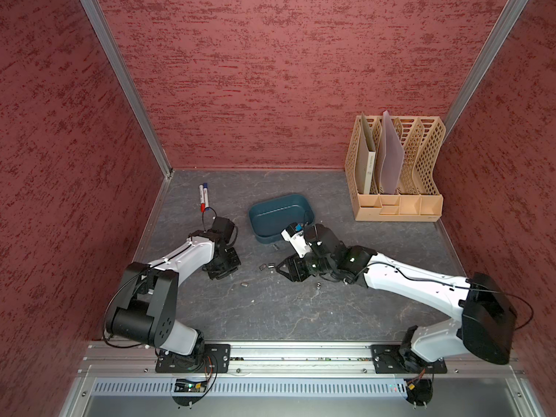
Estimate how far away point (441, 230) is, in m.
1.096
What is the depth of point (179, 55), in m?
0.867
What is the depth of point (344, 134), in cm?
111.8
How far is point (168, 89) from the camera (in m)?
0.962
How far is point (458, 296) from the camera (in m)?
0.446
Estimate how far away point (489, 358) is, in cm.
44.8
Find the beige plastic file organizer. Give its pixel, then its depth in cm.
(420, 199), 101.8 cm
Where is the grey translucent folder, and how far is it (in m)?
(390, 164), 1.050 m
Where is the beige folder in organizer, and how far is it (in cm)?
(366, 151), 87.9 cm
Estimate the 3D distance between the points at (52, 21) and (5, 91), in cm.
24.3
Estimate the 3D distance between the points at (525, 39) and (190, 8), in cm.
94.7
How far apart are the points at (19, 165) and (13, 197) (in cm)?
6.9
